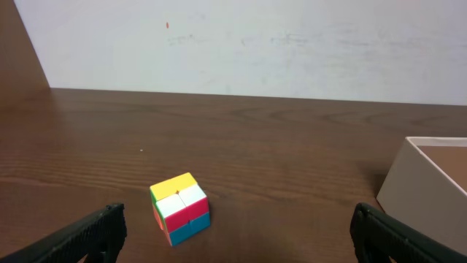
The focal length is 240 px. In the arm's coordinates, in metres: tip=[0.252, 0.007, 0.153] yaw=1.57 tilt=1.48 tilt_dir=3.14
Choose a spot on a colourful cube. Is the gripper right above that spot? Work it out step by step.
Colourful cube: at (179, 207)
Going straight down, the gripper lands: below the picture
Gap right in the picture ≈ -0.052 m
Gap up in the picture ≈ 0.103 m
Picture right, in the arm's axes = (cos(yaw), sin(yaw)) = (cos(1.57), sin(1.57)) = (0.001, 1.000)
Picture up, in the arm's axes = (-sin(yaw), cos(yaw)) = (-1.000, 0.001)
Move = gap right · picture right + gap up · picture up = -0.052 · (0.001, 1.000) + 0.103 · (-1.000, 0.001) = (-0.103, -0.052) m
New position = tip + move = (0.252, 0.007) + (-0.103, -0.052) = (0.149, -0.045) m
Length of the move = √((-0.103)² + (-0.052)²) = 0.115 m
Lined up (within 0.02 m)? 0.115 ≥ 0.02, so no
